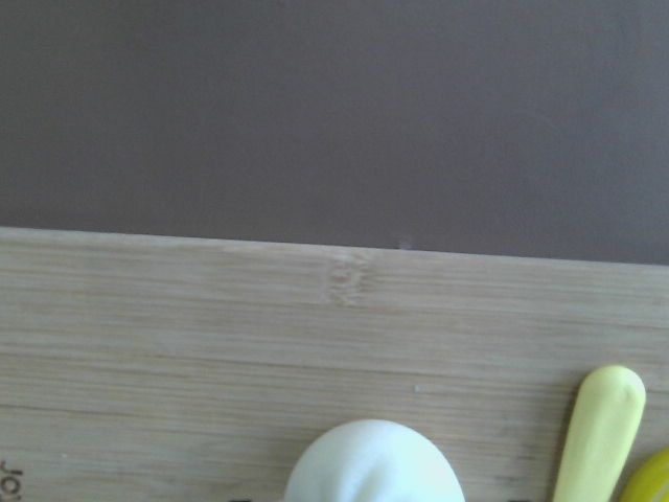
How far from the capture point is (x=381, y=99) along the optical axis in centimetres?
17.7

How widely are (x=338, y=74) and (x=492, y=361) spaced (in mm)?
116

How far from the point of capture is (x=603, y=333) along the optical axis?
164 mm

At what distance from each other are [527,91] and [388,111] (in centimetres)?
5.0

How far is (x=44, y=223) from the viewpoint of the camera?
0.605 ft

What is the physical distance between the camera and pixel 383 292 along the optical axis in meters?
0.17

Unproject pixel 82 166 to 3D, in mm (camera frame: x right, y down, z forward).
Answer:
(-96, -31, 182)

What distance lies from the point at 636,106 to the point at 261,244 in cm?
14.3

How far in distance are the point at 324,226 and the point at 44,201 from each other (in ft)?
0.35

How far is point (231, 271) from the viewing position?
16.8cm

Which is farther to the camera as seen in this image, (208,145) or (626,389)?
(208,145)

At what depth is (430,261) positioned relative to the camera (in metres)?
0.17

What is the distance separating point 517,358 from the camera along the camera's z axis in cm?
16.6

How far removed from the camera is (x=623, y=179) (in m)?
0.18

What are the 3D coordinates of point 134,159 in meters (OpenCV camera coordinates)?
(-0.076, -0.034, 0.181)

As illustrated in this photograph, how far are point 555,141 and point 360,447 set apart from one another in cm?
12.6

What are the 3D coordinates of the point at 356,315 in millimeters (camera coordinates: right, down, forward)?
(7, 23, 167)

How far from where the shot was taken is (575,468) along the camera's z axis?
0.523ft

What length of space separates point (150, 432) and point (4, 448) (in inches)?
2.15
